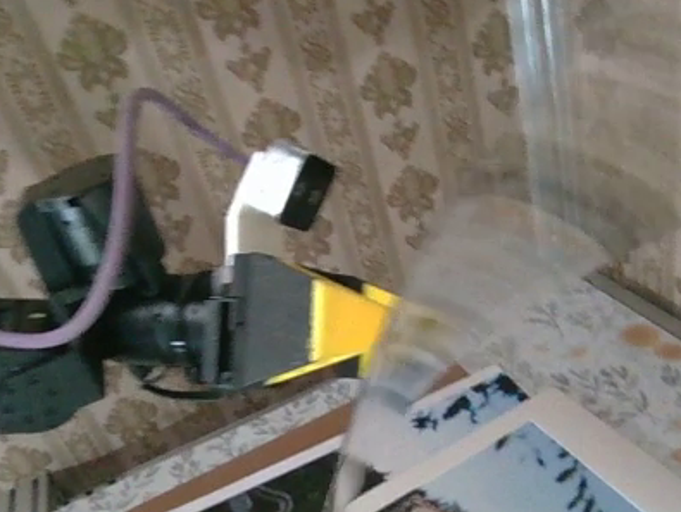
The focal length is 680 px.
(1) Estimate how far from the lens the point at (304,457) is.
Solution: approx. 70.5 cm
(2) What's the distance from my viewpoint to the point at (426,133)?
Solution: approx. 81.1 cm
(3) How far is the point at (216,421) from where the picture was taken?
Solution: approx. 85.4 cm
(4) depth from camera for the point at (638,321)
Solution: approx. 76.1 cm
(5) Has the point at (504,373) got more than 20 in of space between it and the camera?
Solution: yes
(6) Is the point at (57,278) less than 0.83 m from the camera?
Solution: yes
